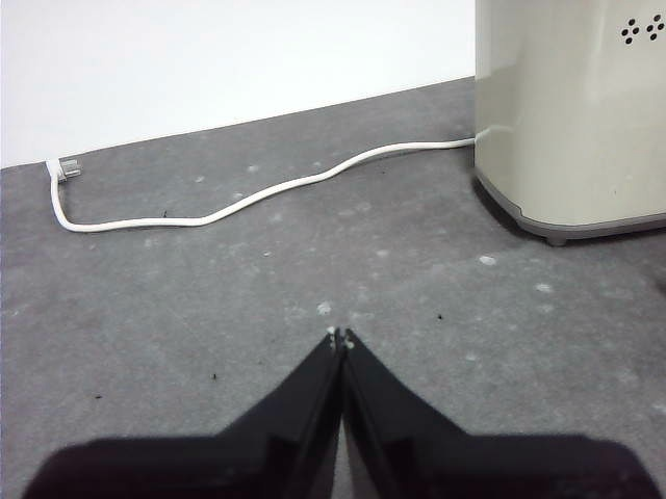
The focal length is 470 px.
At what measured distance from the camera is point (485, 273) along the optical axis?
33.4cm

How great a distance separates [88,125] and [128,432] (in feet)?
1.954

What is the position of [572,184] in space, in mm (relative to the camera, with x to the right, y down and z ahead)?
(152, -43, 311)

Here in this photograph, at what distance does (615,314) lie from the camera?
0.928 feet

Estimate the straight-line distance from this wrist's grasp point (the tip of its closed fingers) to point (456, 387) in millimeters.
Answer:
147

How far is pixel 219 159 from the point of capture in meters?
0.612

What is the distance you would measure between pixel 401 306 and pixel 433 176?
0.661 ft

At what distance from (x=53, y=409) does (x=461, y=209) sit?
0.335m

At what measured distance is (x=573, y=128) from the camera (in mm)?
291

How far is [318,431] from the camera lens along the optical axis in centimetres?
9.2

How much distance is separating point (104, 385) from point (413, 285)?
21.3 centimetres

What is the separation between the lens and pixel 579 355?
26.2 centimetres

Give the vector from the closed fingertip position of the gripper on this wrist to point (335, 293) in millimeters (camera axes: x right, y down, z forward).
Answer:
(-4, 5, 209)

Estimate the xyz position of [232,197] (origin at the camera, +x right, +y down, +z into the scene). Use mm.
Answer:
(-116, -57, 509)

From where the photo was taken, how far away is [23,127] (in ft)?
2.296

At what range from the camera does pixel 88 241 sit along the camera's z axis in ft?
1.548

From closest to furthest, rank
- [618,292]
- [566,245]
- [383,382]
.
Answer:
[383,382], [618,292], [566,245]

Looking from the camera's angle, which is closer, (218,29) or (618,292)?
(618,292)

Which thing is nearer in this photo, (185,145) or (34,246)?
(34,246)

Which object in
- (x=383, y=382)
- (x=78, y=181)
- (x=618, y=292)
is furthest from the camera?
(x=78, y=181)

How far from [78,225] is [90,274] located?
107 millimetres

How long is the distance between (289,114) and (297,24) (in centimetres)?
12.7

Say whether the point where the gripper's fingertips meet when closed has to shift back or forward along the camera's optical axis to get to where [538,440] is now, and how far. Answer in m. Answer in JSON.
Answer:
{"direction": "back", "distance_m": 0.076}

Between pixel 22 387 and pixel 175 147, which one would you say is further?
pixel 175 147

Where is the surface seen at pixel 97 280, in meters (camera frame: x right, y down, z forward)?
(-0.210, 0.026, 0.409)

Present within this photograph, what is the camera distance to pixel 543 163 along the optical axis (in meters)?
0.312

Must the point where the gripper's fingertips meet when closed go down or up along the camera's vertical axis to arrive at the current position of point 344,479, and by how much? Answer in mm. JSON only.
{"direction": "down", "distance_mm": 81}
